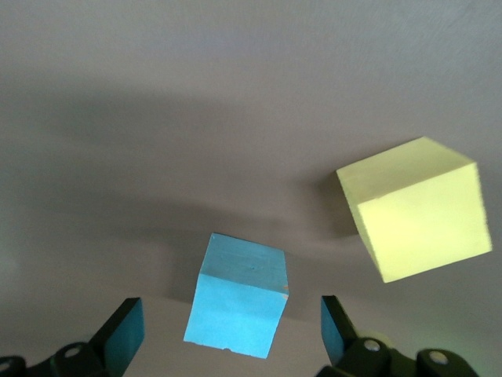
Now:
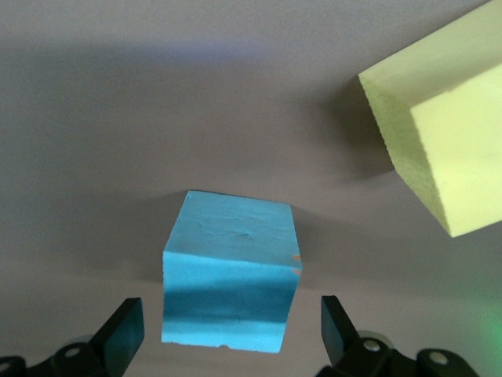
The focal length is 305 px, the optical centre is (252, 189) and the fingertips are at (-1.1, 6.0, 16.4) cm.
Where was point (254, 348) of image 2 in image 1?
[249, 353]
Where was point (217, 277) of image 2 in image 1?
[231, 295]
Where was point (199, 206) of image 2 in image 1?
[221, 245]
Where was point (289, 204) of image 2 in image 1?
[283, 250]
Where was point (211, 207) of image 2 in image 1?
[229, 247]
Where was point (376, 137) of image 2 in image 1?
[347, 211]
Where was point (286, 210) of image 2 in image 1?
[281, 254]
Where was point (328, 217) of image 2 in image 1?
[310, 262]
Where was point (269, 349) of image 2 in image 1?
[259, 355]
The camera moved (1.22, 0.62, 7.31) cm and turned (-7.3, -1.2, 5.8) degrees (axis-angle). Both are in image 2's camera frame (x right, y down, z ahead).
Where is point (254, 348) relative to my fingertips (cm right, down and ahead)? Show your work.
Same point in image 1: (249, 353)
Lens distortion: small
Corrected for the turn = (249, 353) rotated by (7.3, 1.2, -5.8) degrees = (269, 305)
Disparity in y = 305 - 348 = -43 px
Pixels from centre = 305 - 189 = 116 px
Depth = (focal length × move down - pixels from centre × move ahead) / disparity = (305 × 0.62 - 116 × 7.31) / (-43) = (189.1 - 847.96) / (-43) = -658.86 / (-43) = 15.3 cm
Right of the camera = (x - centre x) × depth / focal length = (254 - 252) × 15.3 / 305 = 0.1 cm
Down from the camera = (y - centre y) × depth / focal length = (348 - 189) × 15.3 / 305 = 8.0 cm
Offset = (right, down, depth) - fingertips = (0.1, 8.0, 15.3) - (-1.1, 6.0, 16.4) = (1.2, 2.0, -1.1) cm
If I closed now, would that point be between the fingertips? no
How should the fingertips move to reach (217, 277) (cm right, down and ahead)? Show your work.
Same point in image 1: (231, 295)
Lens distortion: small
Corrected for the turn = (231, 295) rotated by (7.3, 1.2, -5.8) degrees = (247, 254)
Disparity in x = 247 - 217 = 30 px
Pixels from centre = 247 - 252 = -5 px
Depth = (focal length × move right - pixels from centre × move ahead) / disparity = (305 × 1.22 - (-5) × 7.31) / 30 = (372.1 - (-36.55)) / 30 = 408.65 / 30 = 13.6 cm
Right of the camera = (x - centre x) × depth / focal length = (217 - 252) × 13.6 / 305 = -1.6 cm
Down from the camera = (y - centre y) × depth / focal length = (277 - 189) × 13.6 / 305 = 3.9 cm
Offset = (right, down, depth) - fingertips = (-1.6, 3.9, 13.6) - (-1.1, 6.0, 16.4) = (-0.5, -2.1, -2.8) cm
If I closed now, would that point be between the fingertips? no
